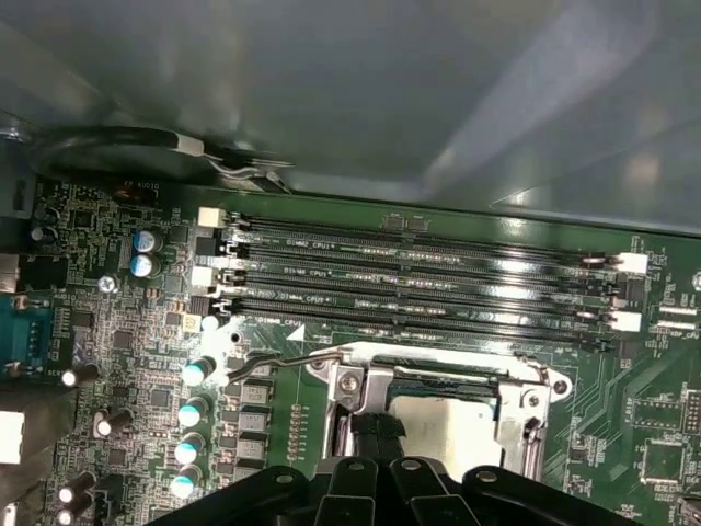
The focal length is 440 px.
Query: Report the depth value at the spot at <498, 138>. (in mm)
Result: 88 millimetres
Query: What depth does the camera see the spot at <183, 418> at? (in mm)
Result: 159 millimetres
Query: how far away is the spot at <216, 216> from the camera in this shot
(in mm)
Result: 148 millimetres
Query: What distance is the spot at <227, 364> from the camera at? (in mm)
Result: 167 millimetres
Query: what's the real distance the spot at <216, 216> to the spot at <410, 262>
(in mm)
Result: 73 millimetres
